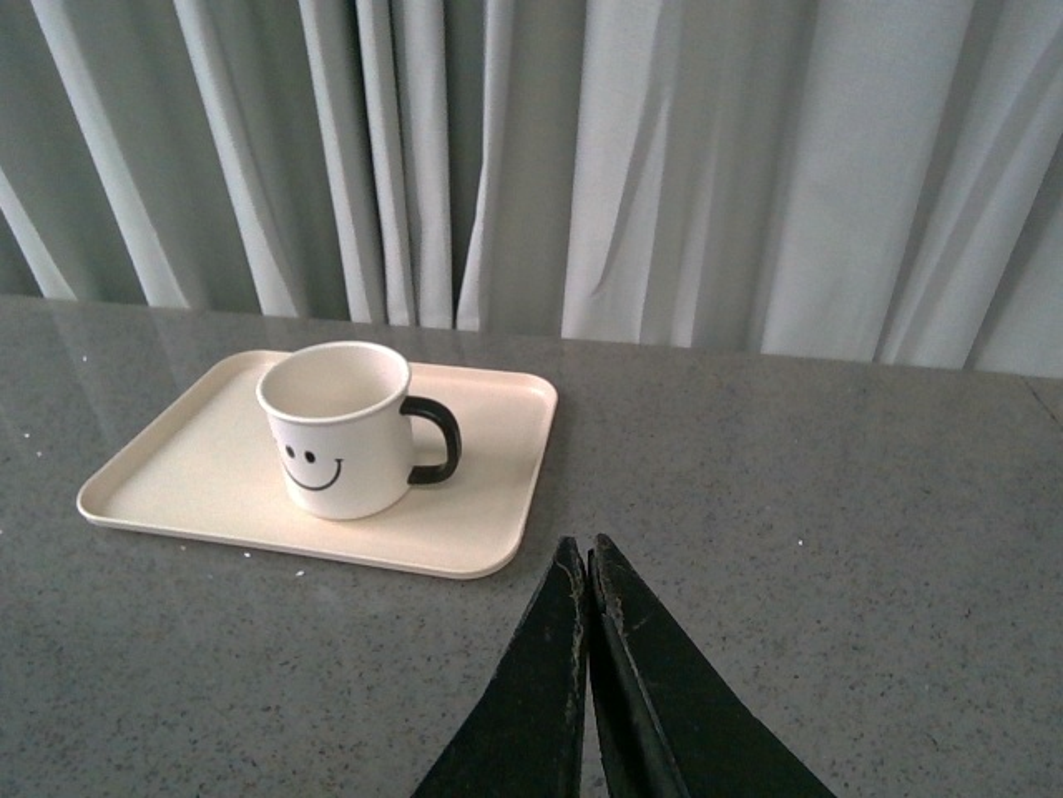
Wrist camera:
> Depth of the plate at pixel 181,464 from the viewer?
About 48.6 centimeters.
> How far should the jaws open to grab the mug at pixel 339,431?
The mug at pixel 339,431: about 9.6 centimeters.
